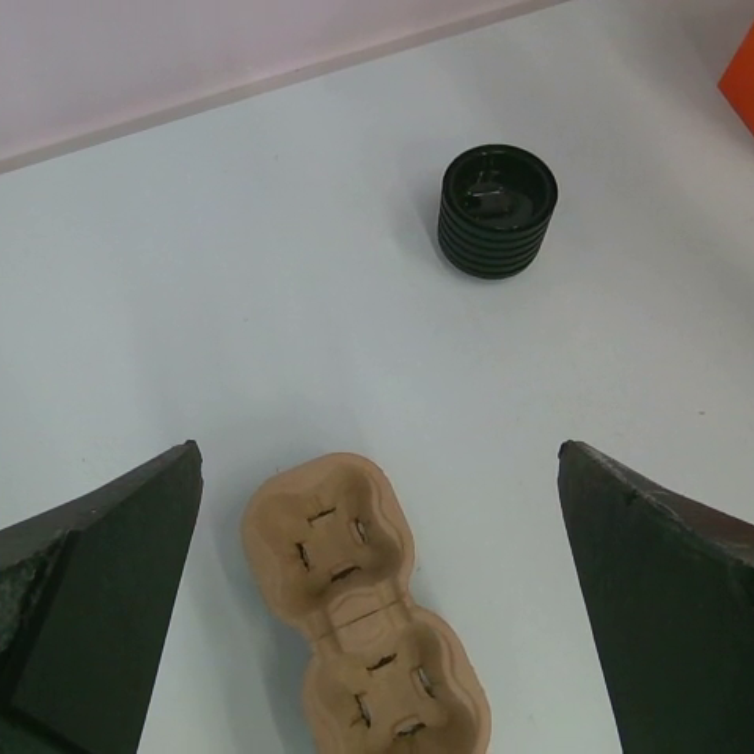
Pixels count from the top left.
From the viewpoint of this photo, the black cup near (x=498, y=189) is 50.4 cm away.
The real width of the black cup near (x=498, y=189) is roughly 8.5 cm.
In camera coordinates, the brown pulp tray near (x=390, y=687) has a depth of 40.5 cm.
